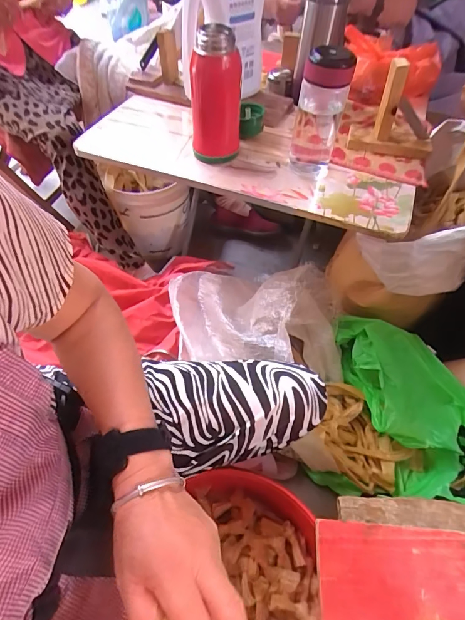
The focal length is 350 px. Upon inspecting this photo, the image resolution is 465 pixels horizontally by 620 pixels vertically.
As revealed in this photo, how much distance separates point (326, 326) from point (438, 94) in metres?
1.150

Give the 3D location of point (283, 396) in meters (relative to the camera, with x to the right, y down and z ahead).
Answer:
(0.063, 0.106, 0.432)

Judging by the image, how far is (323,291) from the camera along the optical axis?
81.5 centimetres

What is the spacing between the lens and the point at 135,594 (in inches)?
9.59

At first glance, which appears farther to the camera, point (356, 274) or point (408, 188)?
point (356, 274)

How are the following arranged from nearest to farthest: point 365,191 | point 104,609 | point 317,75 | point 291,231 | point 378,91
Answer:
point 104,609
point 317,75
point 365,191
point 378,91
point 291,231

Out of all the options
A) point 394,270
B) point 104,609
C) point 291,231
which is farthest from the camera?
point 291,231

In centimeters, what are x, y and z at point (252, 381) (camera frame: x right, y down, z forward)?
(2.5, 8.9, 43.9)

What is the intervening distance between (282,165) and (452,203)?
1.293 feet

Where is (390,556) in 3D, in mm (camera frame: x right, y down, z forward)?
(150, 235, 336)

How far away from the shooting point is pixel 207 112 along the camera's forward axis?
2.018 ft

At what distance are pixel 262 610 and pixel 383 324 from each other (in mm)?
528

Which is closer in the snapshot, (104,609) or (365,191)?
(104,609)

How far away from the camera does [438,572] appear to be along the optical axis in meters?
0.329

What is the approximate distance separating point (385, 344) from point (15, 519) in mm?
681

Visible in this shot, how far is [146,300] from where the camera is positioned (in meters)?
0.950

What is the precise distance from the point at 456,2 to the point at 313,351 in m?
1.238

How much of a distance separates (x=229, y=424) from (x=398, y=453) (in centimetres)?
54.3

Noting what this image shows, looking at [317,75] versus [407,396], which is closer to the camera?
[317,75]

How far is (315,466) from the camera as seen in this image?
75.1cm

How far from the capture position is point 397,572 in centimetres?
32.9

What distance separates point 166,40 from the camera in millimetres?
752

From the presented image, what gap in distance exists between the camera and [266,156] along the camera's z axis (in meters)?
0.649
